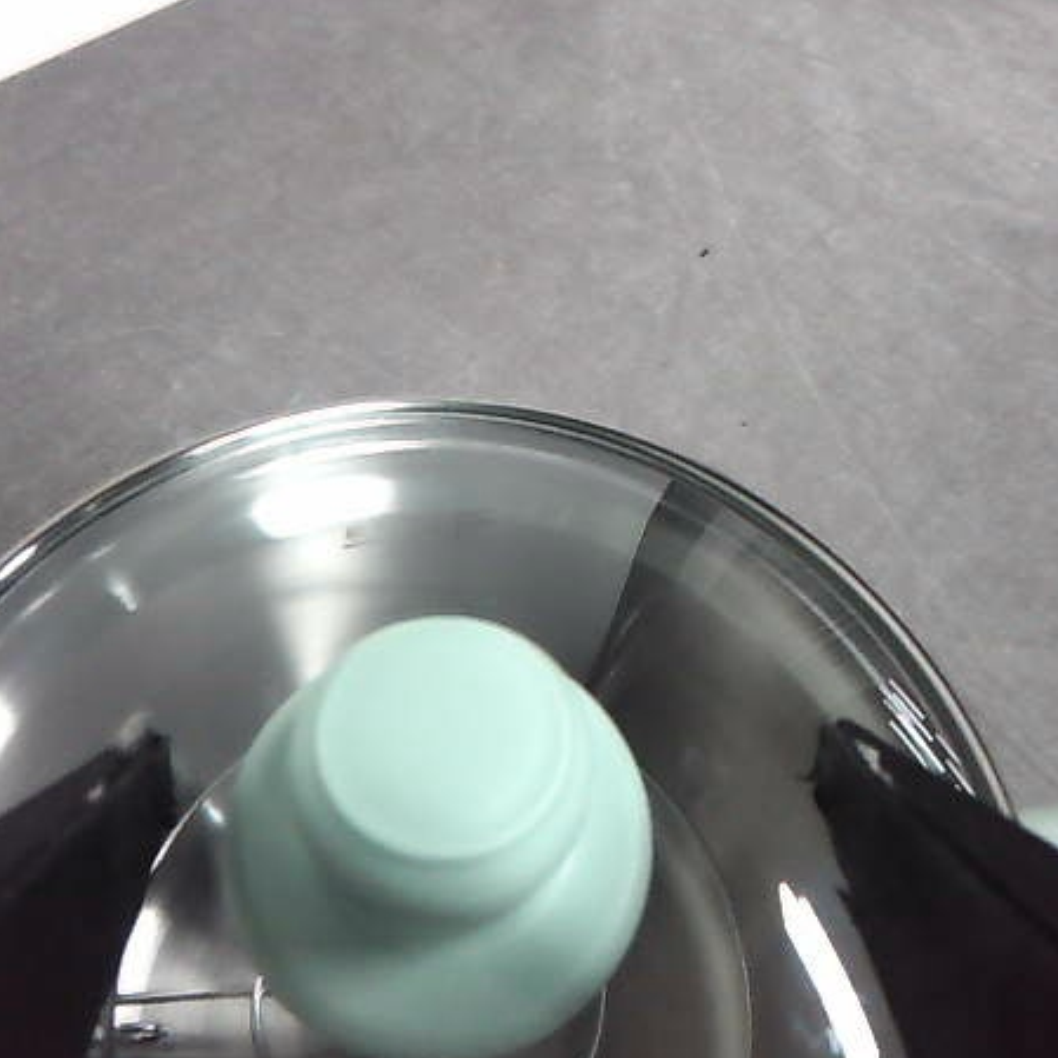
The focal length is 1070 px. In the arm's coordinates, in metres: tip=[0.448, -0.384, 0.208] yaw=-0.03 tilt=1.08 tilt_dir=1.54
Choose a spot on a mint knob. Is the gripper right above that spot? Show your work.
Mint knob: at (444, 832)
Going straight down, the gripper lands at: (504, 760)
Error right in the picture ≈ -0.007 m
Error up in the picture ≈ -0.014 m
Picture right, in the arm's axes = (cos(yaw), sin(yaw)) = (cos(-0.03), sin(-0.03)) = (1.000, -0.030)
Picture up, in the arm's axes = (-sin(yaw), cos(yaw)) = (0.030, 1.000)
Move = error right × picture right + error up × picture up = -0.007 × (1.000, -0.030) + (-0.014) × (0.030, 1.000) = (-0.007, -0.014) m
Target = tip + move = (0.448, -0.384) + (-0.007, -0.014) = (0.441, -0.398) m
Length of the move = √((-0.007)² + (-0.014)²) = 0.016 m
Lined up (within 0.02 m)? 0.016 < 0.02, so yes
